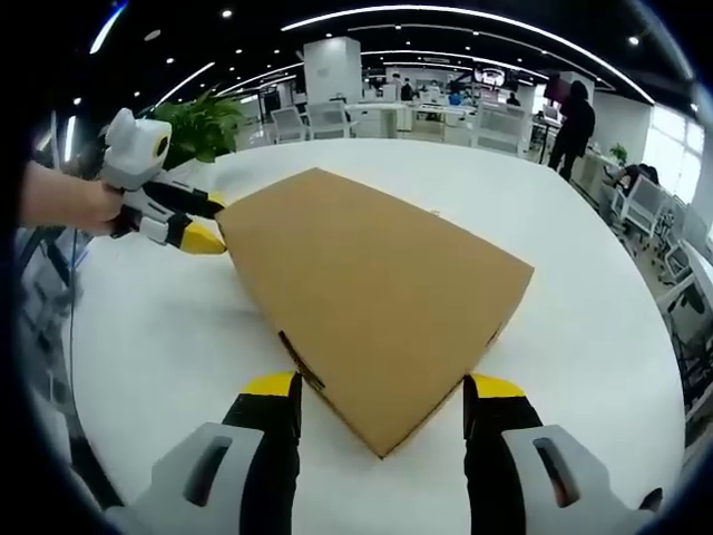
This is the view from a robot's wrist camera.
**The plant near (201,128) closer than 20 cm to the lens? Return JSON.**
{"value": false}

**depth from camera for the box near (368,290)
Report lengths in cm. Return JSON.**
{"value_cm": 13.6}

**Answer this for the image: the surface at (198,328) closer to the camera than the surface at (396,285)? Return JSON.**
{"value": false}

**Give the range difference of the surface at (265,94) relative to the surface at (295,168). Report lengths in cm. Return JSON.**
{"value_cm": 339.7}

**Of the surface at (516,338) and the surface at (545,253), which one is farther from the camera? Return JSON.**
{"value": "surface at (545,253)"}

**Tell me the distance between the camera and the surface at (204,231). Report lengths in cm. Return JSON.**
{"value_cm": 18.0}

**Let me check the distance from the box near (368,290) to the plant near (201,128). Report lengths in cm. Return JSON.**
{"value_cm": 63.1}

